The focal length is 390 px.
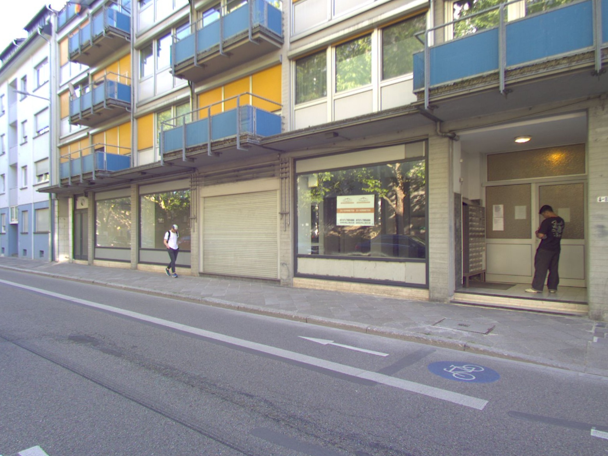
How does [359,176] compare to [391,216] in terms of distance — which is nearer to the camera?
[359,176]

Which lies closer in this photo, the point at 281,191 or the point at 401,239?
the point at 281,191

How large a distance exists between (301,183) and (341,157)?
1516mm

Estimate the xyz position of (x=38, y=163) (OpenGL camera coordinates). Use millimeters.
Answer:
(-15755, 3706, -22166)

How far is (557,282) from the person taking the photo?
8054 mm

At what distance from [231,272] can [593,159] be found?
8997 millimetres

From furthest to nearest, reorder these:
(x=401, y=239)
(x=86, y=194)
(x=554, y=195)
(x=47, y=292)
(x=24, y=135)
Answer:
(x=24, y=135), (x=86, y=194), (x=401, y=239), (x=47, y=292), (x=554, y=195)

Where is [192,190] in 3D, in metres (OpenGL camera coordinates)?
(-3.75, 1.23, -12.95)

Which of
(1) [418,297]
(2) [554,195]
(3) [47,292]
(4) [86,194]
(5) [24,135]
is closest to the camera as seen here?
(1) [418,297]

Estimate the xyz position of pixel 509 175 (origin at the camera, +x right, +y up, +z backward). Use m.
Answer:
(4.81, 1.19, -9.65)

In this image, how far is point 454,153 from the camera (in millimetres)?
8212

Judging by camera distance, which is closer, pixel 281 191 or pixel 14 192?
pixel 281 191

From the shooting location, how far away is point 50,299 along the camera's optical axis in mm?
9318

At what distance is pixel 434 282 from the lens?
321 inches

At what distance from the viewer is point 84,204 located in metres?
18.4

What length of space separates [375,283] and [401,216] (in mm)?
11702

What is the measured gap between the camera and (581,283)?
8.84 meters

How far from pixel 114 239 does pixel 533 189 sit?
56.2 feet

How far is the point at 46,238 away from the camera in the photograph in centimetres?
2111

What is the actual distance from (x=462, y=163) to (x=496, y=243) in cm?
242

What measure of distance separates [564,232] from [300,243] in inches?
226

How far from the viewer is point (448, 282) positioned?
7982 millimetres

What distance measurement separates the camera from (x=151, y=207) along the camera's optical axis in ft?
51.6
